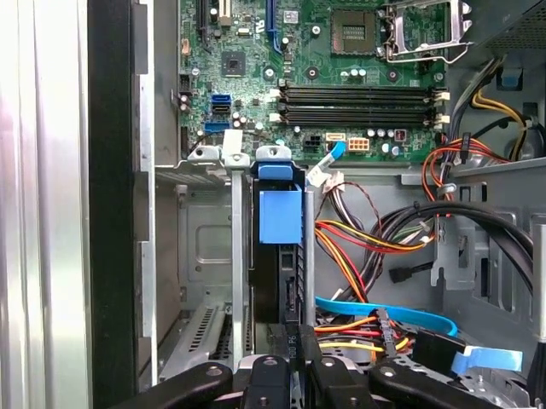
Camera distance of the motherboard at (324, 77) (inches)? -> 12.2 in
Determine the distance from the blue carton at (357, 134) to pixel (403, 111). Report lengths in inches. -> I can't spot any blue carton.
Camera distance of pixel (159, 243) (inches)? -> 9.9 in
